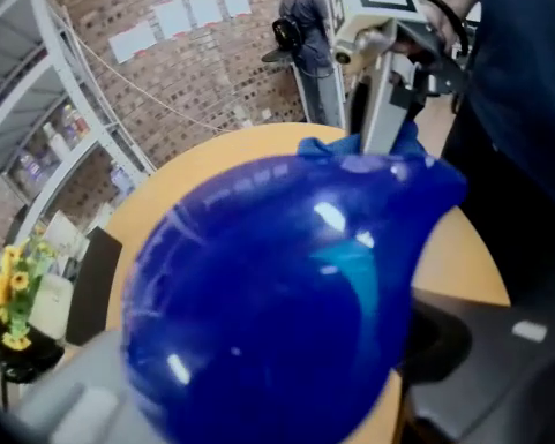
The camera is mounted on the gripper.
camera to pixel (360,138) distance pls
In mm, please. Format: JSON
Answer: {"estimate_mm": 137}
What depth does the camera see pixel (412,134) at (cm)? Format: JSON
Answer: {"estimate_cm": 12.5}
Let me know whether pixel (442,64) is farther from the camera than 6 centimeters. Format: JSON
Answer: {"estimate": true}
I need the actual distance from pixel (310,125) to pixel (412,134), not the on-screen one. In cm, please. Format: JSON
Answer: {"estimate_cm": 29.4}
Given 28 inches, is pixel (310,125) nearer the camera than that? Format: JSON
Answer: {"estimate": true}
